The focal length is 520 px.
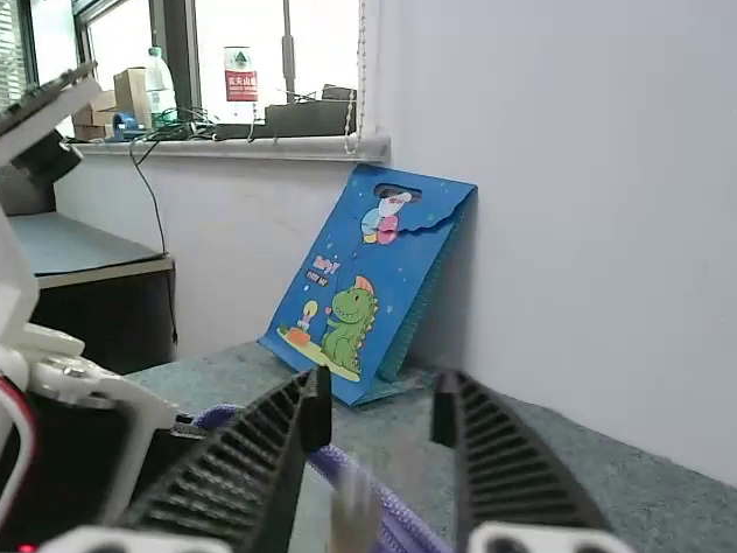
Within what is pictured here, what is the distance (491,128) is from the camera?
0.531 metres

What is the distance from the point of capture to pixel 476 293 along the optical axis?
0.571 m

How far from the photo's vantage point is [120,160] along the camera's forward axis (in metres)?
1.356

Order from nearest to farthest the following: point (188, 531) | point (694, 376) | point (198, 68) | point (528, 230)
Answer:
point (188, 531)
point (694, 376)
point (528, 230)
point (198, 68)

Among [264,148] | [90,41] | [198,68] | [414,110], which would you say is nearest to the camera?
[414,110]

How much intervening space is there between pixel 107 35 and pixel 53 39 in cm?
39.7

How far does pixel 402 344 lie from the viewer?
0.538 meters

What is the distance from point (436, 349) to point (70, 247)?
109.2 cm

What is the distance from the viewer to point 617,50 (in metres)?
0.432

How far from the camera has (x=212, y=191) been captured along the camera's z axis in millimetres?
1004

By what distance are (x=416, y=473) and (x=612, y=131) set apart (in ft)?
1.076

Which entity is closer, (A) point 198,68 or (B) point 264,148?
(B) point 264,148

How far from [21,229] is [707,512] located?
1814 mm

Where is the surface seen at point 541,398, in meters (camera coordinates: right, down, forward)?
(0.175, 0.123, 0.527)

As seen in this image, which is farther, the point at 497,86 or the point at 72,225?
the point at 72,225

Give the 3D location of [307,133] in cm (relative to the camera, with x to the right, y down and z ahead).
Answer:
(-8.8, -20.6, 76.2)

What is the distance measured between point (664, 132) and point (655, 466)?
27.1cm

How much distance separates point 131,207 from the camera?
1.350 m

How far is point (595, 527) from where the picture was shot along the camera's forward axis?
75 mm

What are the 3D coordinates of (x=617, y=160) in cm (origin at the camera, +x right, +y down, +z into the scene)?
(21.0, -9.8, 44.2)

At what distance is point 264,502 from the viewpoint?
83 millimetres

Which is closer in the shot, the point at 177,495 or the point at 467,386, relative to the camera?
the point at 177,495

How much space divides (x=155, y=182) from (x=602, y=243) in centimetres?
103.3
